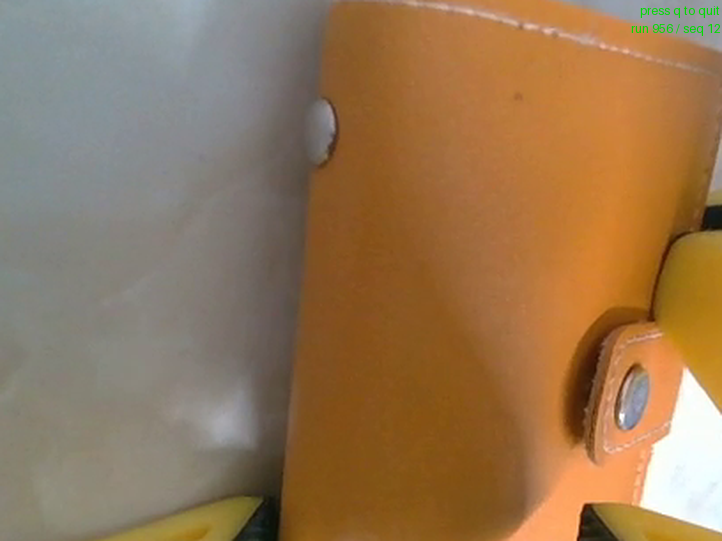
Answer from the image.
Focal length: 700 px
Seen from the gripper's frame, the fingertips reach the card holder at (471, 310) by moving zero centimetres to the right, three centimetres up and zero centimetres back.
